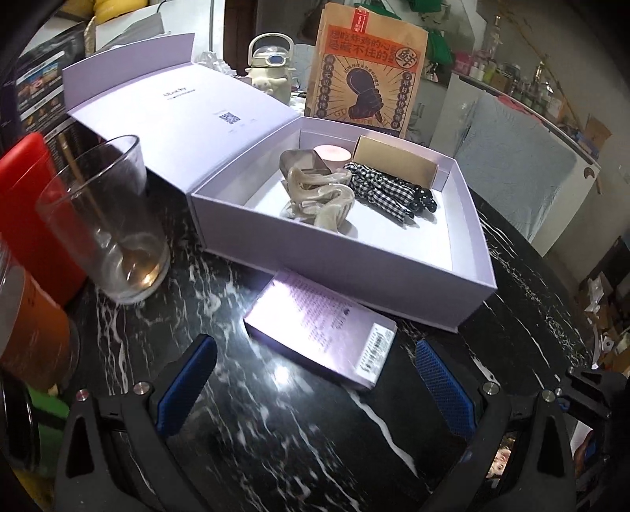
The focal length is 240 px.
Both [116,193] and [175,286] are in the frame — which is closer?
[116,193]

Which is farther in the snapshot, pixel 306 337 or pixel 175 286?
pixel 175 286

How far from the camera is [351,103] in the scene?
0.286 m

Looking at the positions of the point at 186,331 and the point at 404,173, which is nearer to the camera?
the point at 186,331

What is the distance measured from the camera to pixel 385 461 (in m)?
0.106

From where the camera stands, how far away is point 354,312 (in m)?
0.155

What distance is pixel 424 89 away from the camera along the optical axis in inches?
61.97

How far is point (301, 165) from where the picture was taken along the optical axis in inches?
8.99

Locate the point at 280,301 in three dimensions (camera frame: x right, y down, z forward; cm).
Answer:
(-2.2, 2.3, 15.5)

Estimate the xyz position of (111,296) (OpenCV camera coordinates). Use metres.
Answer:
(-0.157, 0.023, 0.137)

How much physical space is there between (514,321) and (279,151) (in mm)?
323

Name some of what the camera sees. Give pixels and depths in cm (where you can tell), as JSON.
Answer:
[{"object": "empty glass", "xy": [106, 220]}, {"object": "small shiny purple box", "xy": [318, 322], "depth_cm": 14.8}, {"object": "checked hair tie", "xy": [385, 189]}, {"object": "cream kettle", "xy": [271, 71], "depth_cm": 35.6}, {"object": "printed paper bag", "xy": [365, 67], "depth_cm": 24.3}, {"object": "open lilac box", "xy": [393, 275], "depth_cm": 14.6}]

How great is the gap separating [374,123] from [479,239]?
9.66 inches

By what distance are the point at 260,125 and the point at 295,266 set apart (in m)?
0.171

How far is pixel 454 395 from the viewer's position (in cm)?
6.7

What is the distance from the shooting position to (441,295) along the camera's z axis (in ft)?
0.470

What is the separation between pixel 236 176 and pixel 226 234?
0.065m

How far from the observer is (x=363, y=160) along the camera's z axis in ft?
0.850
